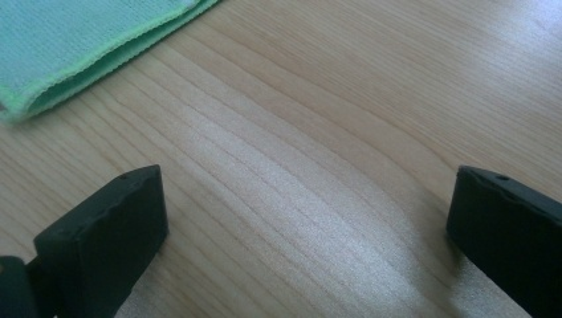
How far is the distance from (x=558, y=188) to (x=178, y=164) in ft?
0.45

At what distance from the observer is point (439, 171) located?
10.5 centimetres

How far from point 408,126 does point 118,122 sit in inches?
4.56

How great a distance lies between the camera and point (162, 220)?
8.1cm

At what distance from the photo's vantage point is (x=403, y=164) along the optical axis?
10.7cm

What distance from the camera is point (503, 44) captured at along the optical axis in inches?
5.24

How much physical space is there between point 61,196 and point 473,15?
19.8 cm

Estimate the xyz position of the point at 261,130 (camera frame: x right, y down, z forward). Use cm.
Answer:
(-0.7, -1.1, 11.3)

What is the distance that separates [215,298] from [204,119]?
66 millimetres

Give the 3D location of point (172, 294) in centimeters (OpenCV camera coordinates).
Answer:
(-3.3, 4.2, 8.9)

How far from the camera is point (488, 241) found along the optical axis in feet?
0.23

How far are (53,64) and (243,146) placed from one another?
9.0 centimetres

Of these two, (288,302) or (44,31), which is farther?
(44,31)

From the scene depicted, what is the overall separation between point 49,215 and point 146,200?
0.176 ft

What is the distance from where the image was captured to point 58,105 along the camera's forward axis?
119 mm

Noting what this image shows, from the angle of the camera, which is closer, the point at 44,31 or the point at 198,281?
the point at 198,281

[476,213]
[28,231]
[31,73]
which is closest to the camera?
[476,213]

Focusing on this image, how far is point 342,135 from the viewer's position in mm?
112

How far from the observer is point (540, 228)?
5.9 cm

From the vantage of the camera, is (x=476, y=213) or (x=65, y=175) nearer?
(x=476, y=213)

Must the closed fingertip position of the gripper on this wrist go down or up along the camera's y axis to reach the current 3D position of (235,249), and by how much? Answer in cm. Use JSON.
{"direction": "down", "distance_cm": 2.3}

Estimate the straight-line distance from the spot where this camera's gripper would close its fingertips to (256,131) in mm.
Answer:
25

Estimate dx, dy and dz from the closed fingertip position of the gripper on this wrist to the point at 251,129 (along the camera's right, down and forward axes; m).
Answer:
(-0.020, -0.018, 0.001)

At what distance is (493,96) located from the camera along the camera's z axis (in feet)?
0.39

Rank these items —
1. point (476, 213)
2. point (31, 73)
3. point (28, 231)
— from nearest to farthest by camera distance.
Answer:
1. point (476, 213)
2. point (28, 231)
3. point (31, 73)

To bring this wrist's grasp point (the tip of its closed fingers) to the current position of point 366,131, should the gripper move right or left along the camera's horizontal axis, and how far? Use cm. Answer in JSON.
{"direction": "right", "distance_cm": 2.5}

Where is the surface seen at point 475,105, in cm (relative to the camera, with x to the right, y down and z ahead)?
(8.0, -2.2, 11.8)
